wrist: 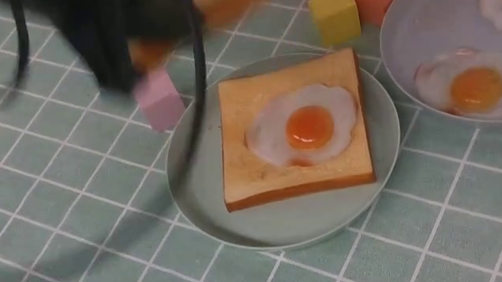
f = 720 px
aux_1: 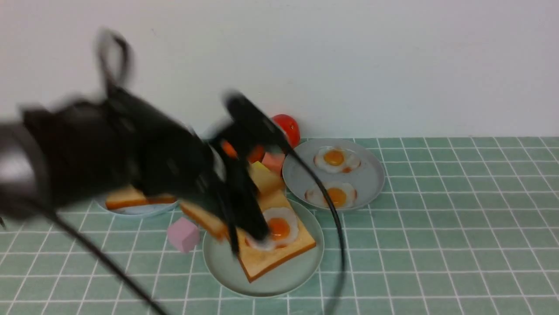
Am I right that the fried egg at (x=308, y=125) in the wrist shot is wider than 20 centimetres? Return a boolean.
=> False
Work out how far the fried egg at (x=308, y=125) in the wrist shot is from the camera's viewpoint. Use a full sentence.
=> Looking through the camera, the fried egg at (x=308, y=125) in the wrist shot is about 56.1 centimetres away.
